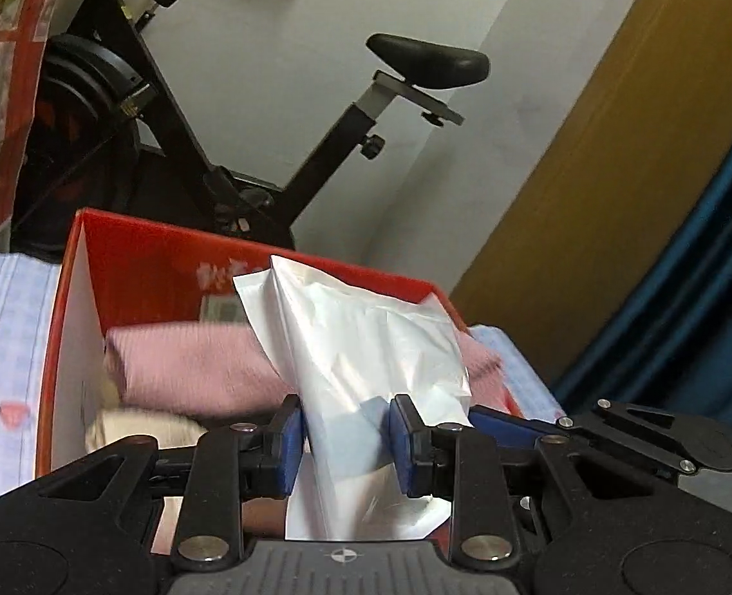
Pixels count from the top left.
the spot at pixel (x=702, y=154) range from camera: 65.4 centimeters
farthest of the spot at pixel (x=279, y=487) and the spot at pixel (x=702, y=248): The spot at pixel (x=702, y=248)
range offset the spot at pixel (x=268, y=97) behind the spot at pixel (x=548, y=505): 103.7 centimeters
depth reading for the spot at pixel (x=451, y=241): 97.8 centimeters
camera depth of the spot at pixel (x=122, y=91): 78.8 centimeters
d(the spot at pixel (x=122, y=91), the spot at pixel (x=702, y=248)): 114.4 centimeters
